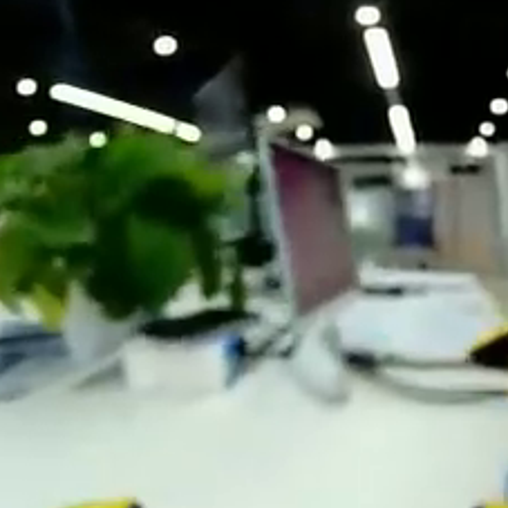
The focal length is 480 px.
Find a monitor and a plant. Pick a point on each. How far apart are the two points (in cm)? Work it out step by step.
Monitor: at (303, 184), depth ≈ 63.1 cm
Plant: at (117, 218), depth ≈ 40.5 cm
Gap in the image plane ≈ 17.6 cm
Depth gap = 63.1 − 40.5 = 22.6 cm
Total distance = √(gap in the image plane² + depth gap²) = √(17.6² + 22.6²) = 28.6 cm
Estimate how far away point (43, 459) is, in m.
0.28
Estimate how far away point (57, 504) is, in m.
0.23
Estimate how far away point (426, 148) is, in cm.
551.2
